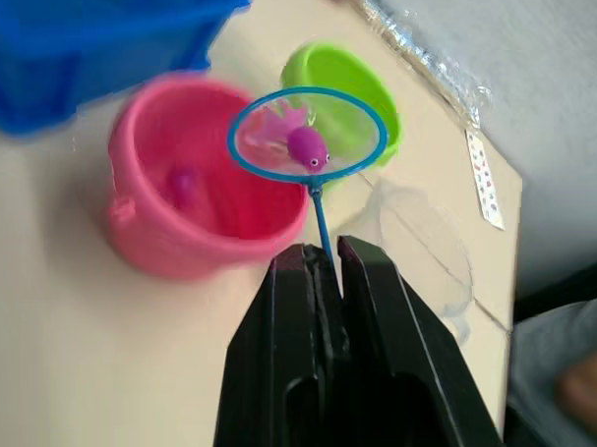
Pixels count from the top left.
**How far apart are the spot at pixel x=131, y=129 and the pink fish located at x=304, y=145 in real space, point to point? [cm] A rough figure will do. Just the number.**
9

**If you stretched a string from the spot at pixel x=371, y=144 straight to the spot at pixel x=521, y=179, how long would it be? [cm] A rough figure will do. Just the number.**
78

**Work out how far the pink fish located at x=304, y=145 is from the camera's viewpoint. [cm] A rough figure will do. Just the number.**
19

